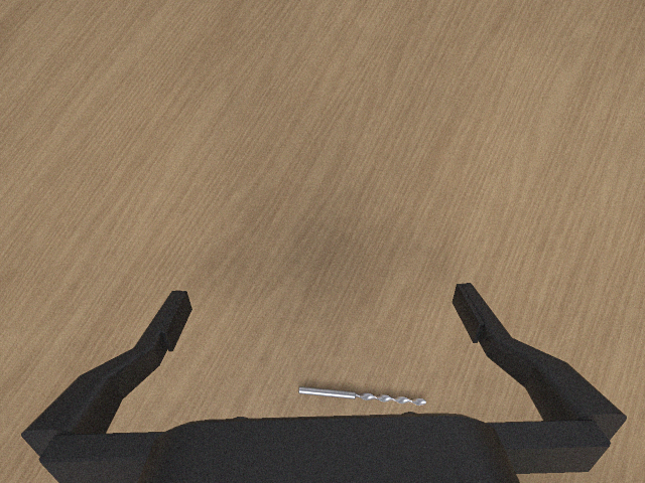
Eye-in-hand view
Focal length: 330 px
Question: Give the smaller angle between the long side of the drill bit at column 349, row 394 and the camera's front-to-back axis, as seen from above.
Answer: 85 degrees

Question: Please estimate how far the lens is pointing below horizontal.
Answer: 77 degrees

